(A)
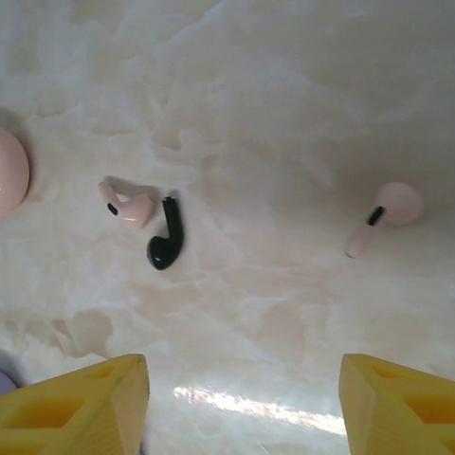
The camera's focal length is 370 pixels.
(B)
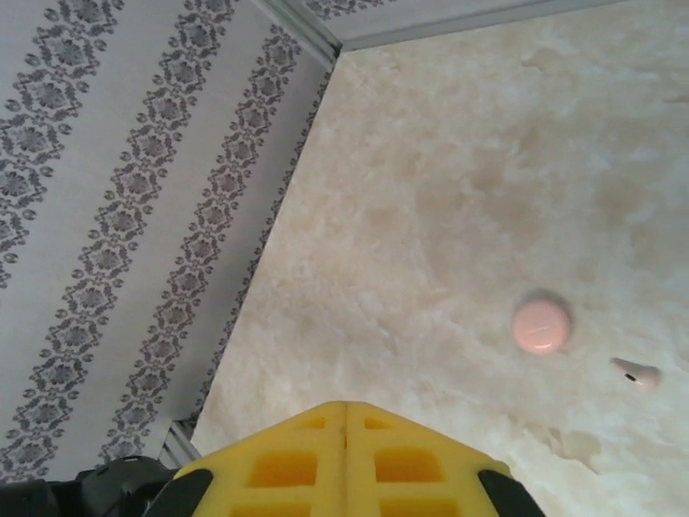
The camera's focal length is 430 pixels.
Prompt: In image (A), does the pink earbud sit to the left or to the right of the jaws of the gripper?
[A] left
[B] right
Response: [A] left

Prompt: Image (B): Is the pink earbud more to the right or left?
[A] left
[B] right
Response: [B] right

